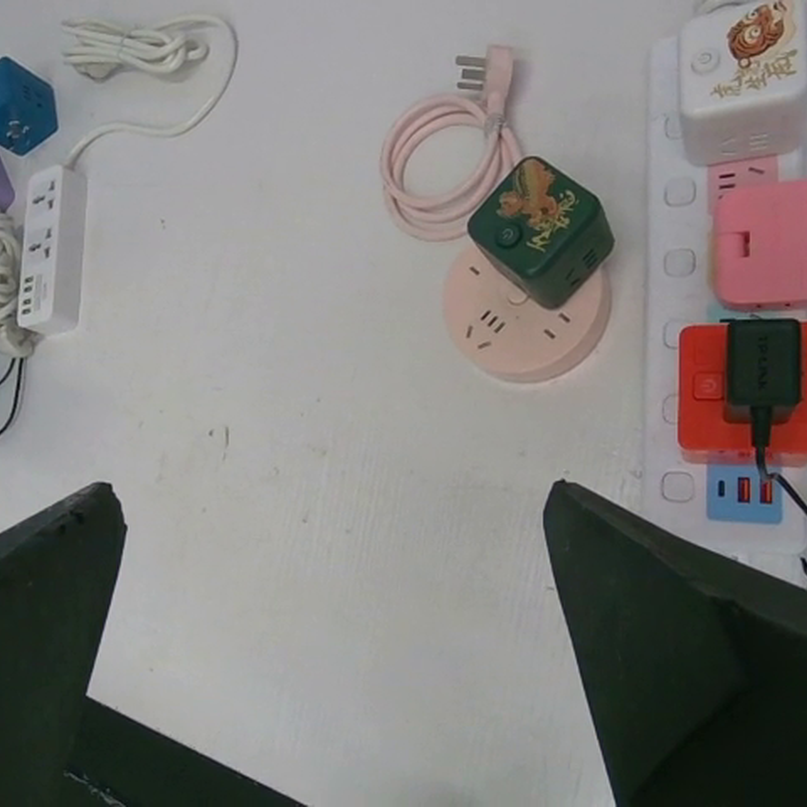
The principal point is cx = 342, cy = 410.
Could you estimate the x, y, z coordinates of the long white power strip relative to the camera? I'd like them in centimetres, and the axes are x right, y down, z forward.
18.6, -12.2, 40.4
pos of the small black plug relative to cam, x right, y down, z forward, in centimetres
16.1, -1.5, 27.3
Give three numbers, x, y, z, in centimetres: the position of the red cube-shaped adapter relative to the camera, with axes x right, y down, z forward.
16.2, -0.2, 32.2
